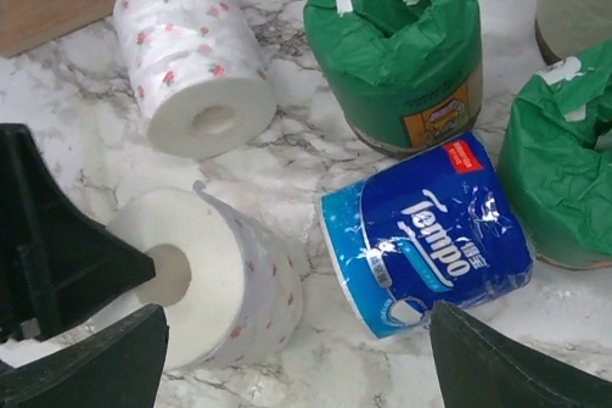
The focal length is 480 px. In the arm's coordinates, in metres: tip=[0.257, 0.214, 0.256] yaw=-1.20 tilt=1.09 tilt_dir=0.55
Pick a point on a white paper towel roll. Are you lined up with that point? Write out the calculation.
White paper towel roll: pixel (192, 54)
Where the gripper would land, going straight down: (391, 328)
Error right in the picture ≈ -0.131 m
Error up in the picture ≈ 0.200 m
Picture right, in the arm's axes = (cos(yaw), sin(yaw)) = (cos(-1.20), sin(-1.20)) = (0.362, -0.932)
Picture up, in the arm's axes = (-sin(yaw), cos(yaw)) = (0.932, 0.362)
Move = error right × picture right + error up × picture up = -0.131 × (0.362, -0.932) + 0.200 × (0.932, 0.362) = (0.139, 0.194) m
Target = tip + move = (0.257, 0.214) + (0.139, 0.194) = (0.396, 0.408) m
Distance to move = √(0.139² + 0.194²) = 0.239 m
Lined up (within 0.02 m)? 0.239 ≥ 0.02, so no
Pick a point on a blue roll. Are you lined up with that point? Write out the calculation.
Blue roll: pixel (422, 233)
Where the gripper would land, going straight down: (391, 328)
Error right in the picture ≈ 0.026 m
Error up in the picture ≈ 0.054 m
Picture right, in the arm's axes = (cos(yaw), sin(yaw)) = (cos(-1.20), sin(-1.20)) = (0.362, -0.932)
Picture up, in the arm's axes = (-sin(yaw), cos(yaw)) = (0.932, 0.362)
Move = error right × picture right + error up × picture up = 0.026 × (0.362, -0.932) + 0.054 × (0.932, 0.362) = (0.060, -0.005) m
Target = tip + move = (0.257, 0.214) + (0.060, -0.005) = (0.317, 0.209) m
Distance to move = √(0.060² + (-0.005)²) = 0.060 m
Lined up (within 0.02 m)? 0.060 ≥ 0.02, so no
